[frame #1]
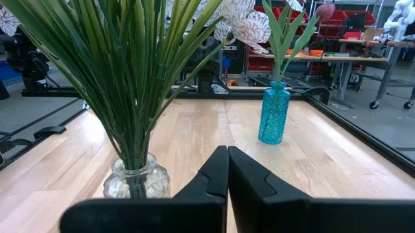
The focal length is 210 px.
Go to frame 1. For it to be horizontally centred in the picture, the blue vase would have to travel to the left.
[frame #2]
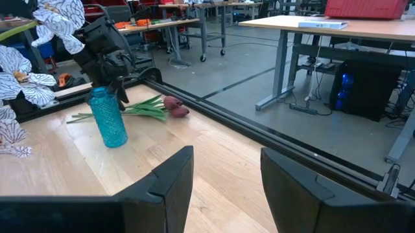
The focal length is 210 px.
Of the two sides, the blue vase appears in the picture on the left.
